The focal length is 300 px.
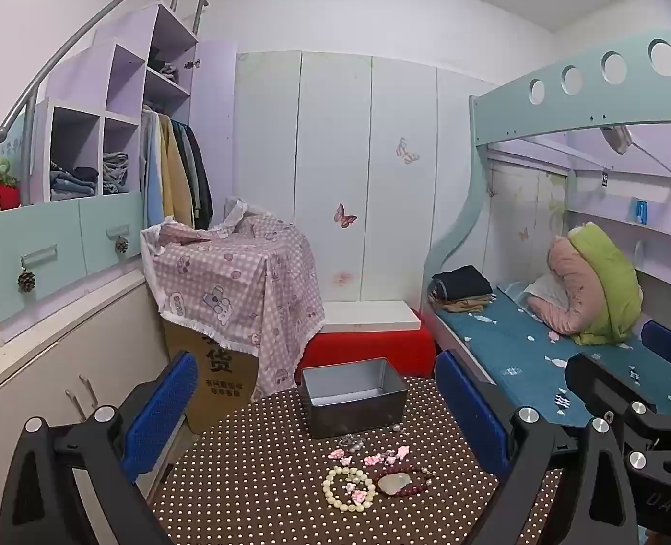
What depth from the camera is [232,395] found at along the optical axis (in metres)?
1.051

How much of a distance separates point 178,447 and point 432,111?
2175 mm

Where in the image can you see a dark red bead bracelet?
(406, 476)

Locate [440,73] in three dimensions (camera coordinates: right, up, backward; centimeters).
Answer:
(65.5, 120.0, -142.0)

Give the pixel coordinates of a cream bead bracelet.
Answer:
(349, 486)

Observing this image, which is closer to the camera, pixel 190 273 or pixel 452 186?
pixel 190 273

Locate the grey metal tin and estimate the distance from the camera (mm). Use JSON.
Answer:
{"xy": [353, 391], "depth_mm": 484}

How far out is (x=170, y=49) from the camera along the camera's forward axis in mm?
1150

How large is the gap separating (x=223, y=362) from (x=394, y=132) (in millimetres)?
1441

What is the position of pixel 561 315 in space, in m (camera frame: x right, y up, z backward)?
(1.171, -0.224, -1.193)

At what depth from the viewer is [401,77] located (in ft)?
4.672

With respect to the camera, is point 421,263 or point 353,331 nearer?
point 353,331

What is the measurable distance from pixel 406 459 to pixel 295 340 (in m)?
0.825

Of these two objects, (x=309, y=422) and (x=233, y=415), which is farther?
(x=233, y=415)

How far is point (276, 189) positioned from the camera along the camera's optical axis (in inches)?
61.50

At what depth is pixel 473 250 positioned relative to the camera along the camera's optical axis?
1.715m

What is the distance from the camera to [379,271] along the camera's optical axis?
173.3cm

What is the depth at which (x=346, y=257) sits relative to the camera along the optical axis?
169.8 cm

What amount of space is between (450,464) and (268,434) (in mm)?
265

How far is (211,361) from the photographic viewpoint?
3.311ft
